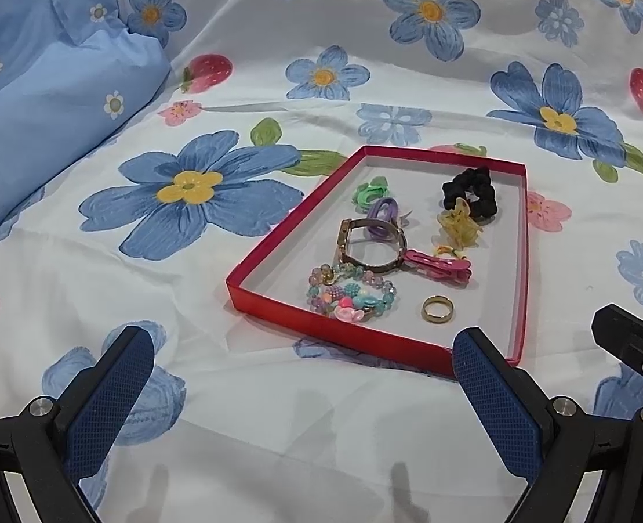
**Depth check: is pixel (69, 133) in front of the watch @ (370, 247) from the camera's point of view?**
No

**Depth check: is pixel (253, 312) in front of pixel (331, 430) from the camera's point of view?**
No

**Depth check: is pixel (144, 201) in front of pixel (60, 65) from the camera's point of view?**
Yes

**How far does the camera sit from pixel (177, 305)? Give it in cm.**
26.5

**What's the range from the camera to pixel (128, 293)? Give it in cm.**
26.5

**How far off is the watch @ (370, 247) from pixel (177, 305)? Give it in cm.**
17.4

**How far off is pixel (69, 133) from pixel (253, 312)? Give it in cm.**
46.4

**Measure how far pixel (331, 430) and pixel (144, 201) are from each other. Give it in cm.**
35.7

